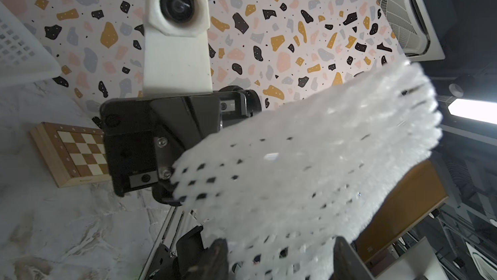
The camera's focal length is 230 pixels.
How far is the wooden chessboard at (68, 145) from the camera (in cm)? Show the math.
Actual size ≈ 12.6 cm
Opposite edges: (65, 124), (75, 184)
Apparent size = √((75 - 65)² + (184 - 124)²) = 61 px
Distance from the camera = focal length · actual size / apparent size = 230 · 12.6 / 61 = 47.5 cm
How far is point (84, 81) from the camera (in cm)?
61.9
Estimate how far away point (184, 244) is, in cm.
43.5
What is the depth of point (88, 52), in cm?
61.0
